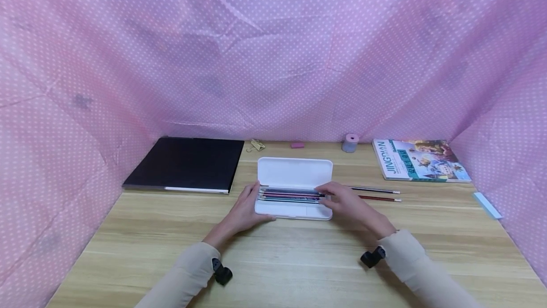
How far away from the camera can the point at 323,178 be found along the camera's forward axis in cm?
55.9

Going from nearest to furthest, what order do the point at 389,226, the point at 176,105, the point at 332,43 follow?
1. the point at 389,226
2. the point at 332,43
3. the point at 176,105

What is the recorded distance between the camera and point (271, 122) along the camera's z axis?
61.9cm

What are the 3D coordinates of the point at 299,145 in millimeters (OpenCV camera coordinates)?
(87, -32, 683)

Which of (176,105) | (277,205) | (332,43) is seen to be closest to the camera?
(332,43)

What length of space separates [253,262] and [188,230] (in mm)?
188

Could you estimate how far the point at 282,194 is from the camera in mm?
575

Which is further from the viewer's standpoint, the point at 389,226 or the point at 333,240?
the point at 333,240

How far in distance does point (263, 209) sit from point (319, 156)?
0.267m

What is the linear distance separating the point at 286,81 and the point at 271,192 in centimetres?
33.5

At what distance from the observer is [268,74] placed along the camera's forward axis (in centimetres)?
52.2

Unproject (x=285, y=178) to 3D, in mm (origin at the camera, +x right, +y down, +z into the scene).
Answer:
(32, 76, 568)

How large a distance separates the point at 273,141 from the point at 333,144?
0.208 metres

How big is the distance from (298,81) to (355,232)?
1.442ft

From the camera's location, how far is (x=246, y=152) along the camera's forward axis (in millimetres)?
692

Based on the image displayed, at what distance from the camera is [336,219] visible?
515mm

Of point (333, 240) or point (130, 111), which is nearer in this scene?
point (333, 240)

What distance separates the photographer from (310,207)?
538 millimetres

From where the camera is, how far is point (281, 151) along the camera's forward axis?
69.8 cm

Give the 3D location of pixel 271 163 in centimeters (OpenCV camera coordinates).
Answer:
(-0.4, 2.8, 56.3)

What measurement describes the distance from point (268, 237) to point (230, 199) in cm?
15.7

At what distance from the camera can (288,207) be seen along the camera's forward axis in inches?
21.36

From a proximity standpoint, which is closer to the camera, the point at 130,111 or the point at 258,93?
the point at 258,93
